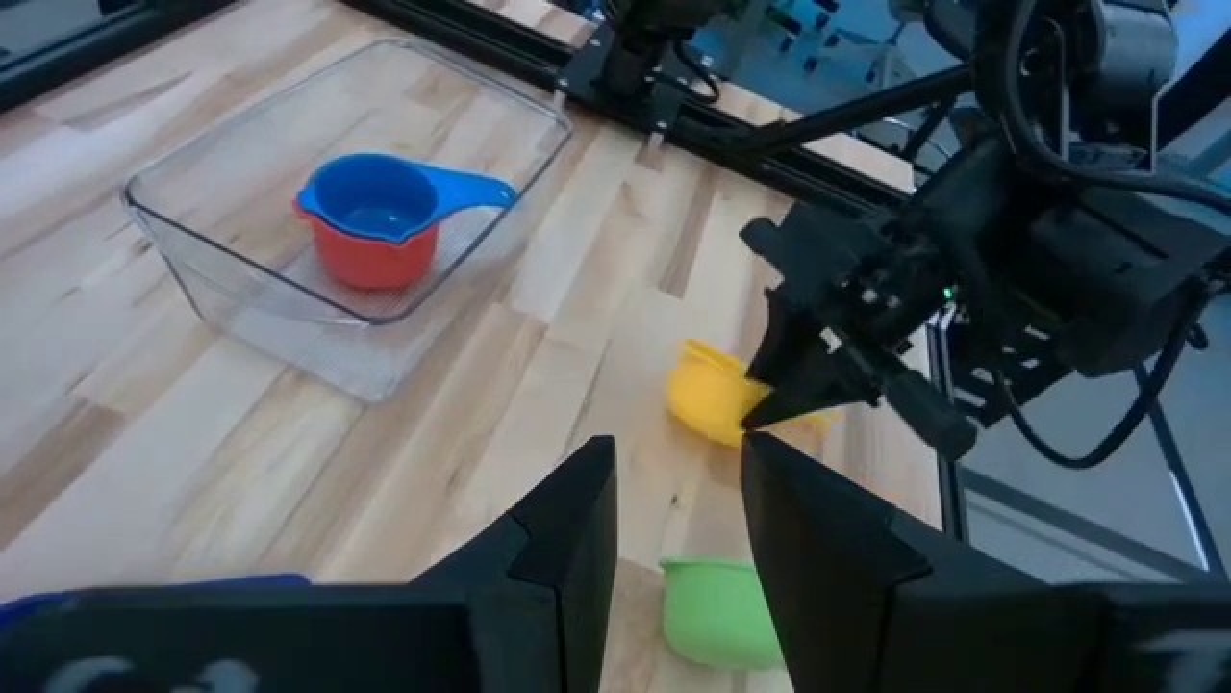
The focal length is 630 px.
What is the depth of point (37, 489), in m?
0.303
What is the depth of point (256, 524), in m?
0.324
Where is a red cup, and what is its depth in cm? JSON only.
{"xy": [364, 255], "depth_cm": 40.7}
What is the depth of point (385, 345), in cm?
41.3
